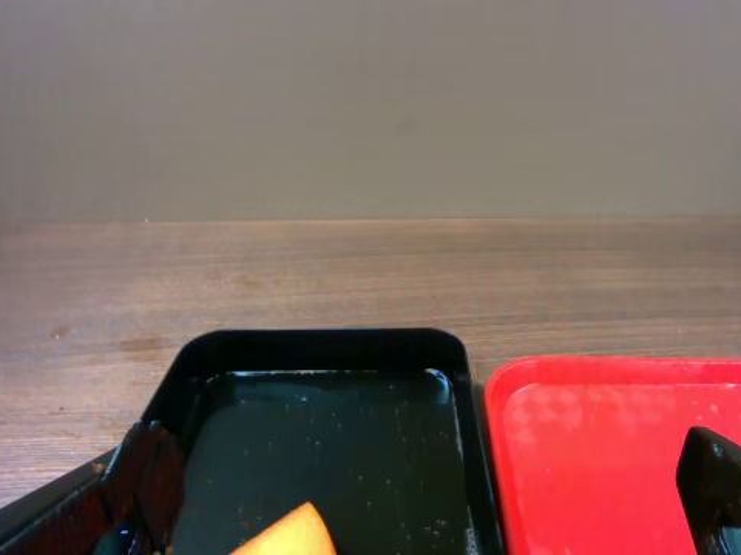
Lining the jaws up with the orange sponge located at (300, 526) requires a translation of two inches left and five inches down.
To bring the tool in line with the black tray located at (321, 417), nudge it left.
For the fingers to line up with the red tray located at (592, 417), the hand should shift four inches right.
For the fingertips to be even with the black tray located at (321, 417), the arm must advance seven inches.
